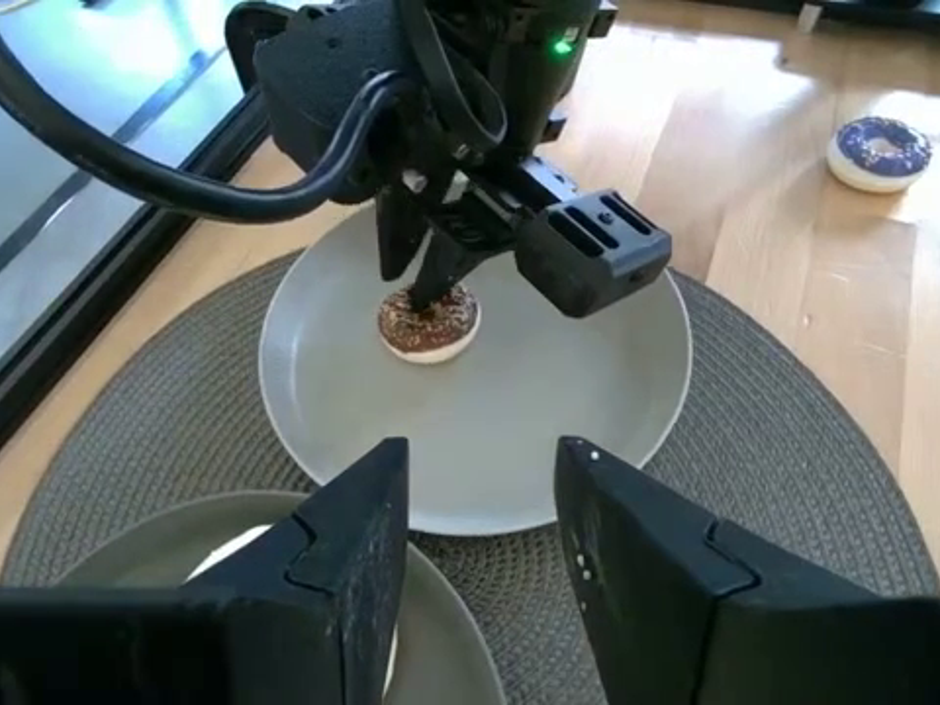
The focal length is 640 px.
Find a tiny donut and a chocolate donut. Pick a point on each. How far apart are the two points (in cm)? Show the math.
Tiny donut: at (878, 149), depth ~ 34.3 cm
Chocolate donut: at (425, 335), depth ~ 29.6 cm
Gap in the image plane ~ 26.8 cm
Depth gap = 34.3 - 29.6 = 4.7 cm
Distance = sqrt(gap in the image plane**2 + depth gap**2) = sqrt(26.8**2 + 4.7**2) = 27.2 cm
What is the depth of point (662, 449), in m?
0.273
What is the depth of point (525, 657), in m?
0.231
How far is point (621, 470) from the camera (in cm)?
9.0
